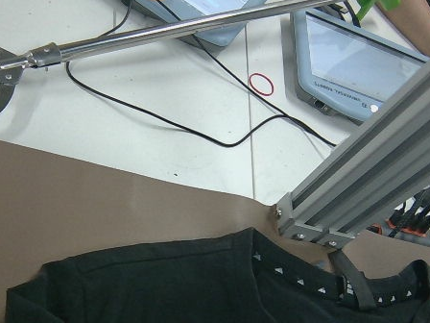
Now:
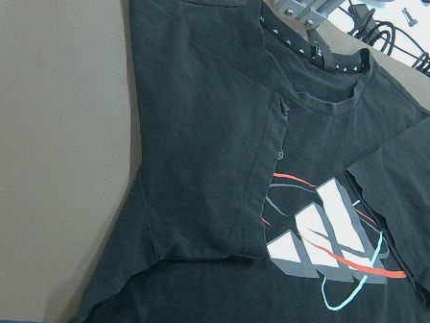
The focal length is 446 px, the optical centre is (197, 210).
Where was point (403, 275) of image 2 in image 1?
out of view
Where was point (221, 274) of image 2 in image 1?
out of view
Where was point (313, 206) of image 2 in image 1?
out of view
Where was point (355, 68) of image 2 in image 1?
[409, 293]
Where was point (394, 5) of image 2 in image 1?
out of view
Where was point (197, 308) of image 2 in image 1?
out of view
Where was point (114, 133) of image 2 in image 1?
out of view
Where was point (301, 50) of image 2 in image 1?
[322, 289]
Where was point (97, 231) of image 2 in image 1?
out of view
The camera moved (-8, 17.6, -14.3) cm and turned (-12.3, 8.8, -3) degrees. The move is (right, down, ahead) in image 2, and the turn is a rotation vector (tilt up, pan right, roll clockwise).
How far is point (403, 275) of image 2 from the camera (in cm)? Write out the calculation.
Match in image 1: out of view, so can't triangulate
Depth by eye ≈ 50.0 cm
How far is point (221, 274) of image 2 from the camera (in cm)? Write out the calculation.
Match in image 1: out of view, so can't triangulate
Depth by eye ≈ 37.5 cm
